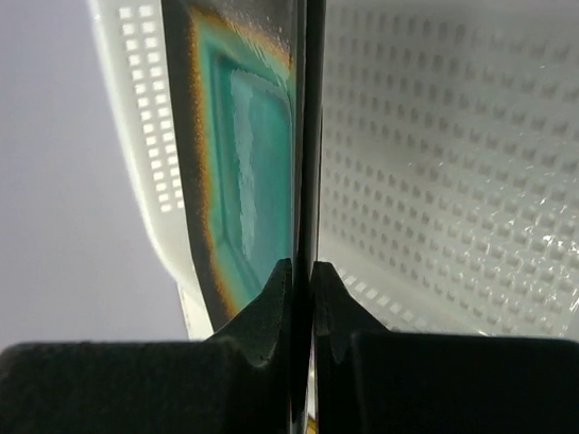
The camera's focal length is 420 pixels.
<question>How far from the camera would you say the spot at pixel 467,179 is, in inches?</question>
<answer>9.1 inches from the camera.</answer>
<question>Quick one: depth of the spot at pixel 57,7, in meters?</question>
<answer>Roughly 0.454 meters.</answer>
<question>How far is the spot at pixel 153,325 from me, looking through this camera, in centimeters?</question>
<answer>Somewhere near 75.0 centimeters.</answer>
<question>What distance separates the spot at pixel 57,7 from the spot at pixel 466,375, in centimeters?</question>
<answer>I get 55.2 centimeters.</answer>
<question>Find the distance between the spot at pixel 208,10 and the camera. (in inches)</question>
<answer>Maybe 7.4 inches.</answer>
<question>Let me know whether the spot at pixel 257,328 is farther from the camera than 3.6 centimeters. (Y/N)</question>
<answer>Y</answer>
